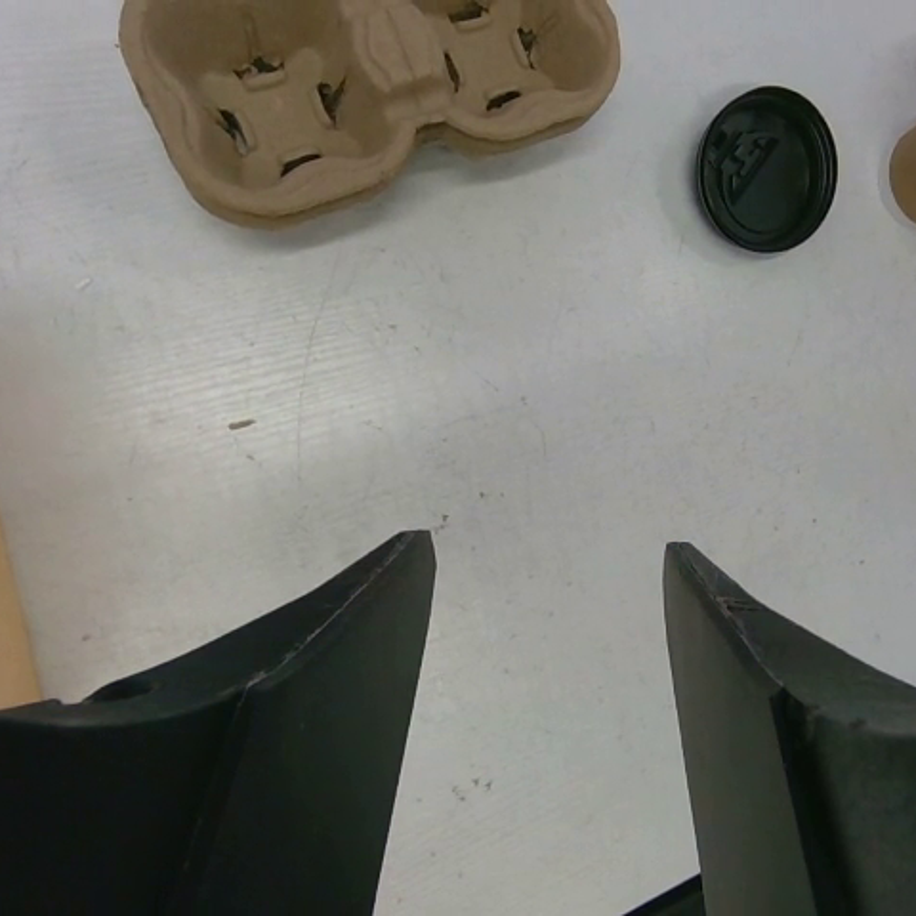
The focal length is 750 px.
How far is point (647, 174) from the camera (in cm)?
43.7
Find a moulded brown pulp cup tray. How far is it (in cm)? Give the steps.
Pixel: (292, 105)
Endpoints: (149, 112), (594, 112)
Size in the image = 594 − 149 = 445 px
Physical size ≈ 19.4 cm
Depth = focal length × physical size / size in the image = 750 × 19.4 / 445 = 32.7 cm
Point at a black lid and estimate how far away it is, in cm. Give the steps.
Pixel: (768, 157)
Endpoints: (767, 88), (767, 252)
Size in the image = 252 − 88 = 164 px
Physical size ≈ 9.2 cm
Depth = focal length × physical size / size in the image = 750 × 9.2 / 164 = 42.1 cm
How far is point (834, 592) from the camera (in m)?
0.493
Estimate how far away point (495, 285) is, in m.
0.410
